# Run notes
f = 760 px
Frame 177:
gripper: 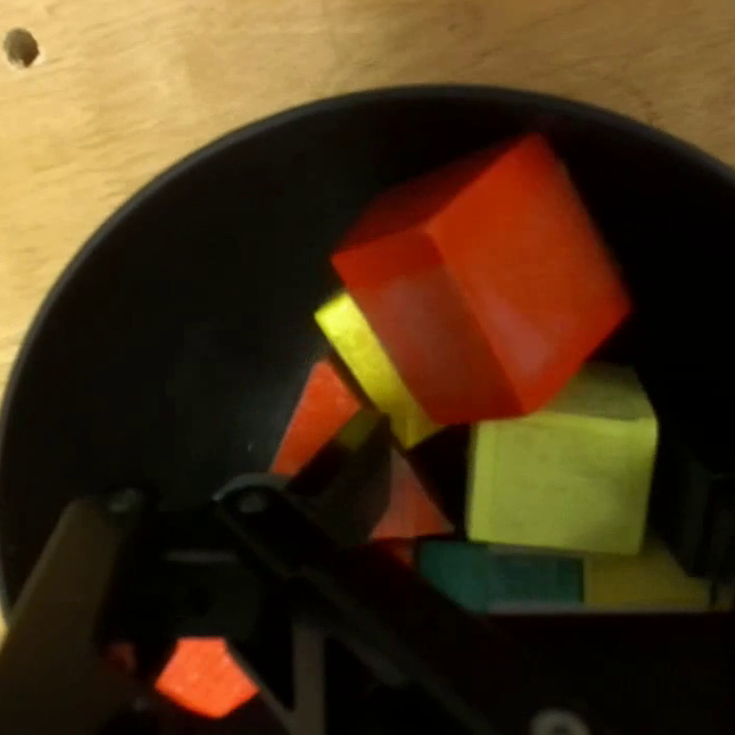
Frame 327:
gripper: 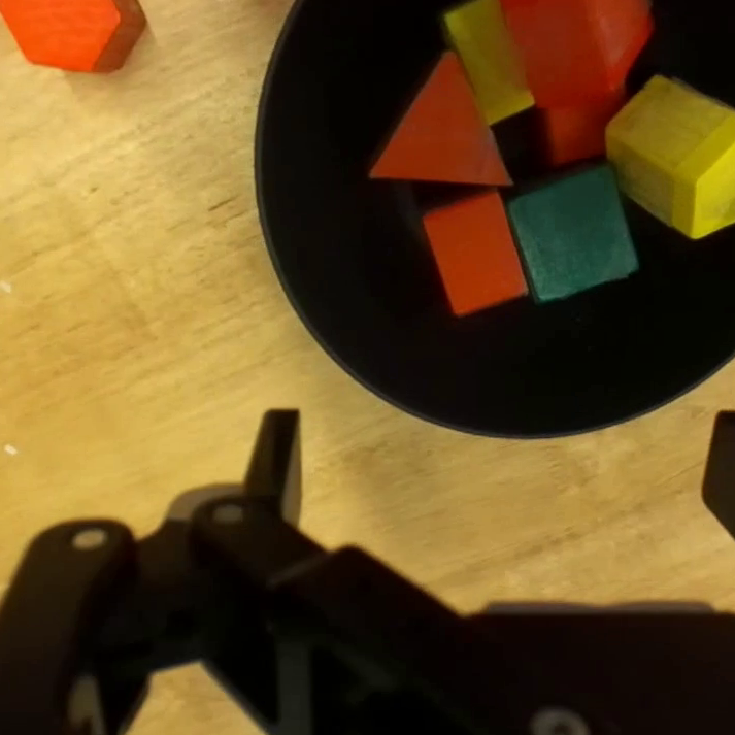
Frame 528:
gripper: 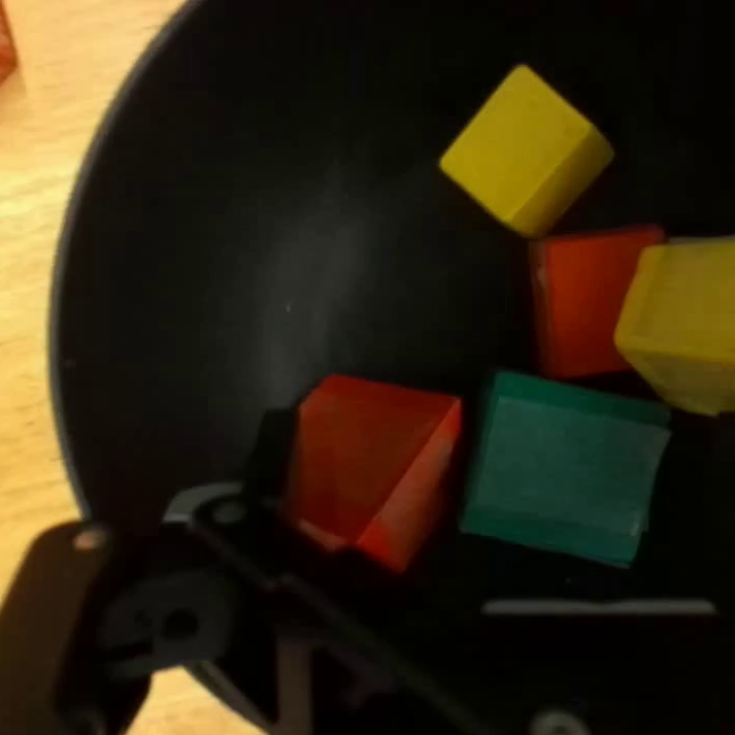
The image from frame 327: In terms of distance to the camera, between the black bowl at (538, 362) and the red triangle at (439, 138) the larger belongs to the black bowl.
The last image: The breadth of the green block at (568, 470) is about 4.1cm.
